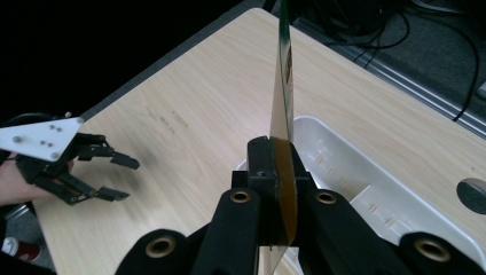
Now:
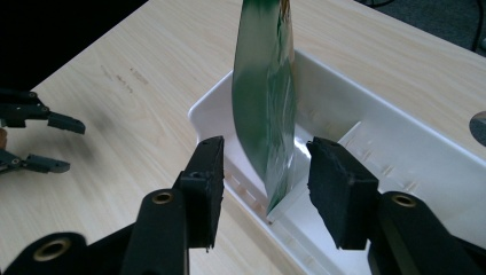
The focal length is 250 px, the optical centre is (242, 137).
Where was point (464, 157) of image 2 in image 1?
[448, 225]
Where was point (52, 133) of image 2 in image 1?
[105, 165]
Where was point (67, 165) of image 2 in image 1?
[127, 196]
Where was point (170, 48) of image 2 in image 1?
[207, 96]
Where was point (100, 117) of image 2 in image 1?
[146, 153]
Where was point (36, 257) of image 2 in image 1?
on the gripper
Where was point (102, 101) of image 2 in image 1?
[148, 138]
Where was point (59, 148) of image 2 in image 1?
[109, 177]
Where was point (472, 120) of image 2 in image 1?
[459, 185]
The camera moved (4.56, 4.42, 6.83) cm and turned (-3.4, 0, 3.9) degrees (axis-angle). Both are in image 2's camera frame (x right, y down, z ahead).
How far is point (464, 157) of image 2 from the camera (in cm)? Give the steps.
Match in image 1: (448, 225)
Lens distortion: small
Corrected for the turn = (448, 225) rotated by (3.4, 0, -3.9) degrees = (449, 195)
Disparity in y = 195 - 157 = 38 px
Pixels from centre = 195 - 137 = 58 px
Depth = (focal length · move down - pixels from centre · move ahead) / disparity = (250 · 4.42 - 58 · 6.83) / 38 = (1105 - 396.14) / 38 = 708.86 / 38 = 18.7 cm
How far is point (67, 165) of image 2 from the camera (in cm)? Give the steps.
Match in image 1: (127, 196)
Lens distortion: small
Corrected for the turn = (127, 196) rotated by (3.4, 0, -3.9) degrees = (132, 188)
Disparity in x = 132 - 67 = 65 px
Pixels from centre = 132 - 242 = -110 px
Depth = (focal length · move right - pixels from centre · move ahead) / disparity = (250 · 4.56 - (-110) · 6.83) / 65 = (1140 - (-751.3)) / 65 = 1891.3 / 65 = 29.1 cm
